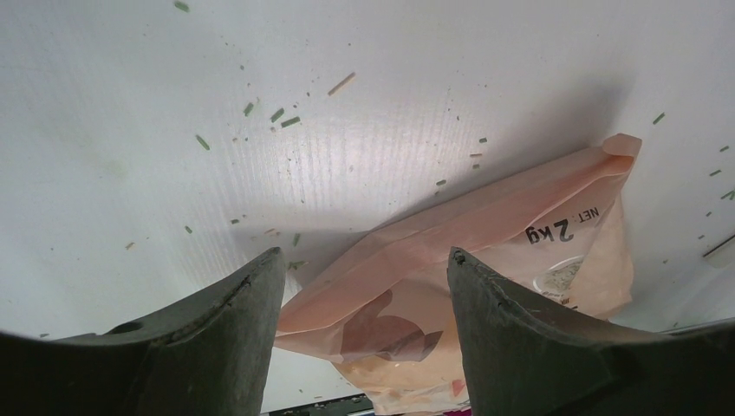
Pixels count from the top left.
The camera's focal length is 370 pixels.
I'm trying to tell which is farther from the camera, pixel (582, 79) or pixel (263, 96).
Pixel (582, 79) is deeper.

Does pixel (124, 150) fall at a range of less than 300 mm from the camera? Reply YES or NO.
YES

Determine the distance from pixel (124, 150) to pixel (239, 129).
~54 mm

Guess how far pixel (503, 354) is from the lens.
Close to 87 mm.

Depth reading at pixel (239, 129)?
It's roughly 180 mm from the lens.

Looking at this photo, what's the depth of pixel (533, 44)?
The camera is 182 mm from pixel (533, 44).

